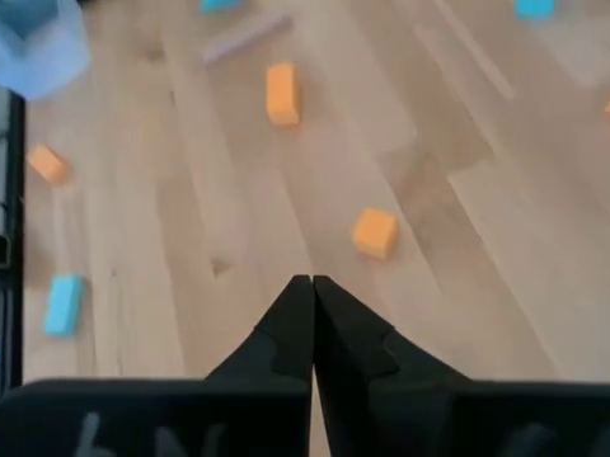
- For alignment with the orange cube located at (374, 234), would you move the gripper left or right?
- Right, no doubt.
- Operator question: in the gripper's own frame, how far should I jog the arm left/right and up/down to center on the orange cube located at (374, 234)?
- You'd move 8 cm right and 7 cm down.
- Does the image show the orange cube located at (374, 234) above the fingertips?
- Yes.
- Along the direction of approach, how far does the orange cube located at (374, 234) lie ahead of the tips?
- 22 cm or so.
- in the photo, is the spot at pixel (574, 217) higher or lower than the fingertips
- The spot at pixel (574, 217) is higher in the photo.
